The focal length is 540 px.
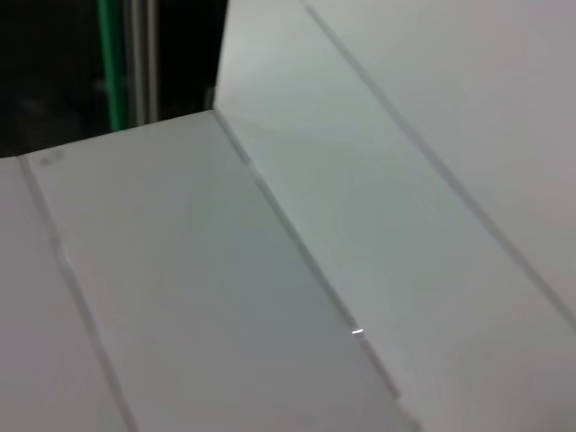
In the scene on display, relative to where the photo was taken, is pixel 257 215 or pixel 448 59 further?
pixel 257 215

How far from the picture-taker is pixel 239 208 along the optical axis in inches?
43.34

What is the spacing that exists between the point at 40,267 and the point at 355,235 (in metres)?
0.542

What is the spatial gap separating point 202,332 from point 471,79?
1.978 ft

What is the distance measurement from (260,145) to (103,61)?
2.374 meters

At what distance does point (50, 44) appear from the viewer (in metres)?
2.939

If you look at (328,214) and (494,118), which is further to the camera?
(328,214)

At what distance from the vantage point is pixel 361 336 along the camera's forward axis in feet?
3.236

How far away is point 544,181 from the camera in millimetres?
556

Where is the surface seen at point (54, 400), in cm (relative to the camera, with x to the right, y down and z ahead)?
(-36.1, 27.6, 83.1)

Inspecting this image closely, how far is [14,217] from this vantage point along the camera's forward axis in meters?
0.989

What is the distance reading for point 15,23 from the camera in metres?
2.795

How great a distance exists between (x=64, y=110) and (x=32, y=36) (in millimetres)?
461

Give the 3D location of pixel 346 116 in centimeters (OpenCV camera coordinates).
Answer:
(7.8, -15.0, 81.0)

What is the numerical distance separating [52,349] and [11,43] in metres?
2.521

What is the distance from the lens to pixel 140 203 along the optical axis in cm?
106.0

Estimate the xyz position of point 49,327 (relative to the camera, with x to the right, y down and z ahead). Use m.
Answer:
(-0.396, 0.178, 0.890)

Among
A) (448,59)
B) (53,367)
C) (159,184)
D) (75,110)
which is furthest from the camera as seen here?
(75,110)

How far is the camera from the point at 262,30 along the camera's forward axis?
941 millimetres

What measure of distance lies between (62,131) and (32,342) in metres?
2.702

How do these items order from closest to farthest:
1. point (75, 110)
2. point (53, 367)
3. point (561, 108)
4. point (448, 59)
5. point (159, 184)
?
point (561, 108) < point (448, 59) < point (53, 367) < point (159, 184) < point (75, 110)

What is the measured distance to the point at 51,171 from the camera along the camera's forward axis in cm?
106.2

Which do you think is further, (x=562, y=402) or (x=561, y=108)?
(x=562, y=402)
